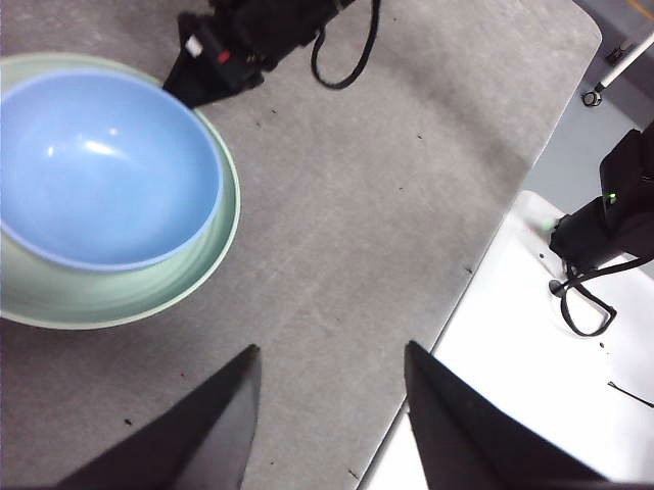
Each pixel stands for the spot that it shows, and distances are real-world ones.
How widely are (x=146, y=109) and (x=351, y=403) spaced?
260 millimetres

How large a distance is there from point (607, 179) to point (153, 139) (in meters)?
0.39

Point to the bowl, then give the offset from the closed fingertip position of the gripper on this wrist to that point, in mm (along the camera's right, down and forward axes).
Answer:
(103, 164), offset (-160, -85, 198)

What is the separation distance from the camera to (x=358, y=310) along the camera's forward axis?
0.39 m

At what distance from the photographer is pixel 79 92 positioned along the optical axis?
11.80 inches

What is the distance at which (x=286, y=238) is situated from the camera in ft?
1.30

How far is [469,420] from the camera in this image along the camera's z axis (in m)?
0.08

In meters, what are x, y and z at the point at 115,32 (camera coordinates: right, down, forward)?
(-0.200, -0.196, 0.427)

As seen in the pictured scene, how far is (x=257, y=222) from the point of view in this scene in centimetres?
39.3

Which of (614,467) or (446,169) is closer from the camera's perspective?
(614,467)

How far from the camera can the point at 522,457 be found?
7.1 cm

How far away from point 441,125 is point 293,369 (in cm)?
33.6

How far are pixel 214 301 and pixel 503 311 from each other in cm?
27.0

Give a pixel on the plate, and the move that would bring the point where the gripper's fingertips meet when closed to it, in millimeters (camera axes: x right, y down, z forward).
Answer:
(134, 296), offset (-128, 3, 173)

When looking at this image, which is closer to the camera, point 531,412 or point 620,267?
point 531,412

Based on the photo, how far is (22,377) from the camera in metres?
0.29

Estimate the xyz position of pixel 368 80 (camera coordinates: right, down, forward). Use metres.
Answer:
(0.038, -0.187, 0.524)

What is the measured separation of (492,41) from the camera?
2.145 ft

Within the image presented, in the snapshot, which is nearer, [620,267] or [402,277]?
[402,277]
